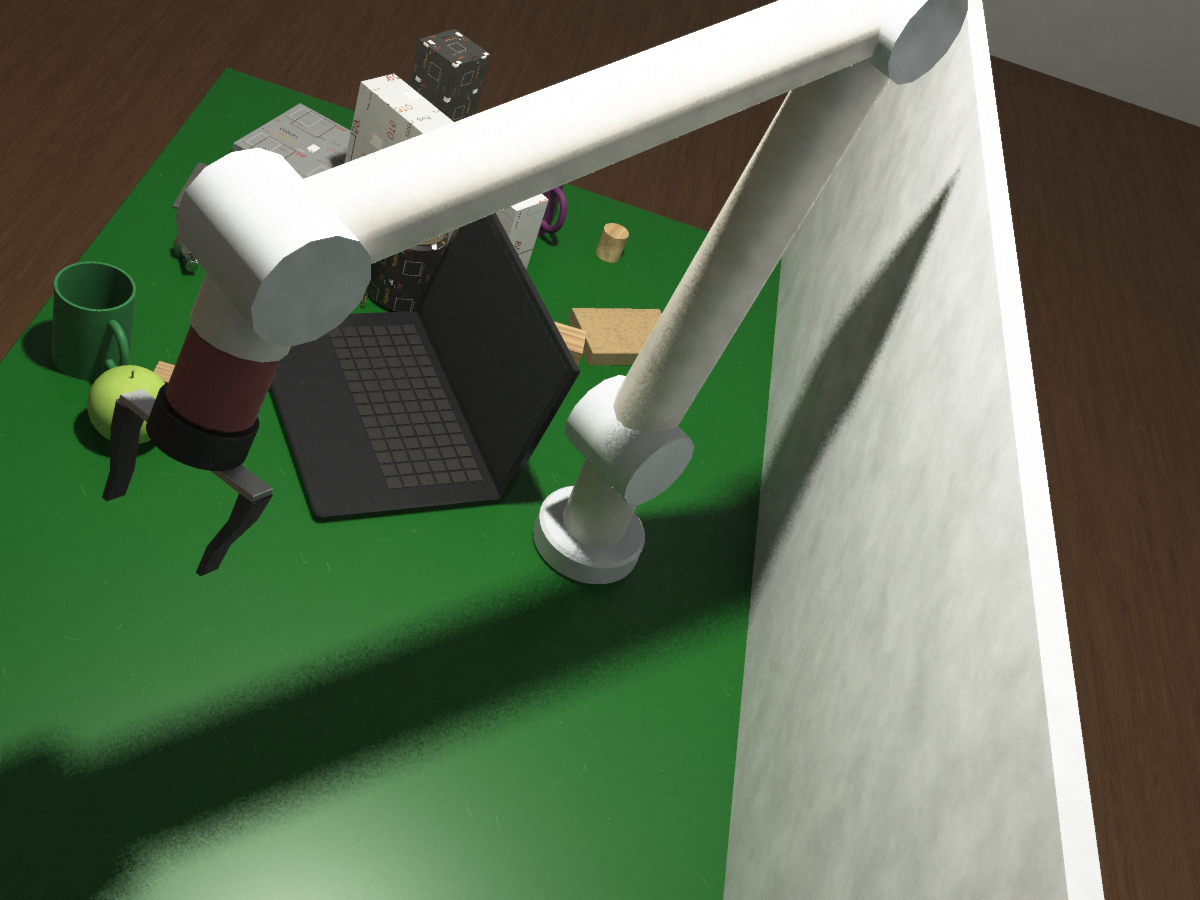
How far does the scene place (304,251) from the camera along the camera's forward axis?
0.905m

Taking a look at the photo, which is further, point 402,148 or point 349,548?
point 349,548

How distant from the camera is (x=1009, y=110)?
4.452 meters

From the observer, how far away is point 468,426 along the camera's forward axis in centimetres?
164.0

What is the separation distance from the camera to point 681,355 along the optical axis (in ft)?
4.494

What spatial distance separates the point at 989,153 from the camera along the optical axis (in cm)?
125.5

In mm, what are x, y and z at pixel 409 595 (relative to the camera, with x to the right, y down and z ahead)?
(-196, 150, 1453)

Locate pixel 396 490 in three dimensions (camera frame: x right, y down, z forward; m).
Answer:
(-0.221, 0.044, 1.535)

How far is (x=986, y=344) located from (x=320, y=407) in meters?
0.798

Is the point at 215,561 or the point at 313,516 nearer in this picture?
the point at 215,561

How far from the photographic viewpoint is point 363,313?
1.729m

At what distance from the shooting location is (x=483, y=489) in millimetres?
1575

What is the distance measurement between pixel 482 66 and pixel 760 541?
76.2 centimetres

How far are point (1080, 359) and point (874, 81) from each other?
98.47 inches

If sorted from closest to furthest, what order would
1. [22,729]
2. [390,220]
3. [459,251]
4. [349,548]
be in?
1. [390,220]
2. [22,729]
3. [349,548]
4. [459,251]

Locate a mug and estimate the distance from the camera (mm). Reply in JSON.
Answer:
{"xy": [92, 330], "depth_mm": 1488}

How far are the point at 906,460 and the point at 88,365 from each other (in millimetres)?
879

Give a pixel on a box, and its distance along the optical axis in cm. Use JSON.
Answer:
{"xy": [613, 333], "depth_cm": 182.8}

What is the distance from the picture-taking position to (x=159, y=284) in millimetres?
1678
